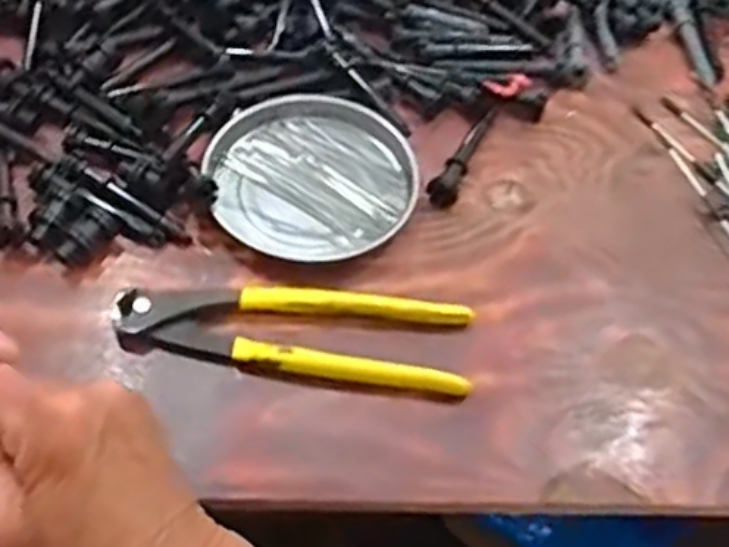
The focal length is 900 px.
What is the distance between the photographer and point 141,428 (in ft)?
1.076

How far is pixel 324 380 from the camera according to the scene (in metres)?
0.511

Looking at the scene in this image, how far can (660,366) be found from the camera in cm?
53.7

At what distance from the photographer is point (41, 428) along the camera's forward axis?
0.987 ft

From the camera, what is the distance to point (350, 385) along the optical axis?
51.3 centimetres

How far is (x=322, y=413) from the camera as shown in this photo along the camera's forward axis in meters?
0.506

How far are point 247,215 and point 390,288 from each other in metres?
0.101

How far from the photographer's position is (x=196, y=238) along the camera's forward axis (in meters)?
0.561

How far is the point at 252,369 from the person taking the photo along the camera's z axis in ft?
1.661

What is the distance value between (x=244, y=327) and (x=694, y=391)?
26.5 centimetres

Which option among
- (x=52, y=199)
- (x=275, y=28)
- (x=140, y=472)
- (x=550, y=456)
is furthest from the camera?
(x=275, y=28)

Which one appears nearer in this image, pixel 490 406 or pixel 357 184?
pixel 490 406

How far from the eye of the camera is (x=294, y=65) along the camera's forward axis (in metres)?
0.630

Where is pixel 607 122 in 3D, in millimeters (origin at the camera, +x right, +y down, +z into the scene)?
(173, -107, 643)

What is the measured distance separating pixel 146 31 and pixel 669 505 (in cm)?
46.4

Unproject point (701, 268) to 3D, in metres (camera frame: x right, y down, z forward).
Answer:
(0.213, -0.003, 0.573)

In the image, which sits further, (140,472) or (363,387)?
(363,387)

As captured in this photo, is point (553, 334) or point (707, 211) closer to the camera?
point (553, 334)

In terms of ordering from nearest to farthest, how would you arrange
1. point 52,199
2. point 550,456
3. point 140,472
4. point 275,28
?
point 140,472, point 550,456, point 52,199, point 275,28

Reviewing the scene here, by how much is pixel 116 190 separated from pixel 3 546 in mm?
299

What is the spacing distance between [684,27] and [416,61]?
213 millimetres

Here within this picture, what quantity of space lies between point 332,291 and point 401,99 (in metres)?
0.168

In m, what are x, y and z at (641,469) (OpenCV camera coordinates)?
(0.152, 0.108, 0.497)
